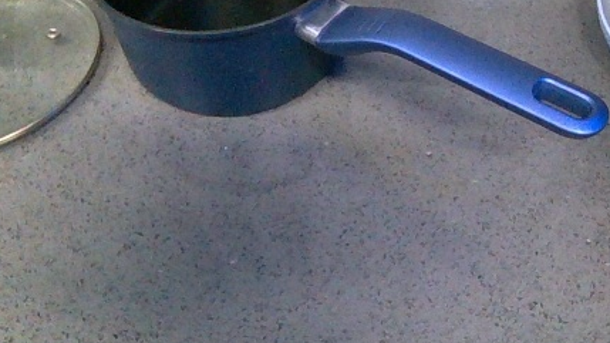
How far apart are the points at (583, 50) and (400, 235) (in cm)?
22.0
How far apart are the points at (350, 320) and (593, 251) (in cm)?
15.0
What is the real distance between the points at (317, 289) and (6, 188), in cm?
20.8
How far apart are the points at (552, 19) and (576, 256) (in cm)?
21.2
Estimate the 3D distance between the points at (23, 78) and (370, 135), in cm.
25.9
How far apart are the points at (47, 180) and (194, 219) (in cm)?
10.1
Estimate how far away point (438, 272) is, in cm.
31.6
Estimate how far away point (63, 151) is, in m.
0.365
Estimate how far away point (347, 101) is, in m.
0.393
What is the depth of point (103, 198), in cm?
34.4
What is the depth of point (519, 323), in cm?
30.0
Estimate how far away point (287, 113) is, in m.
0.382
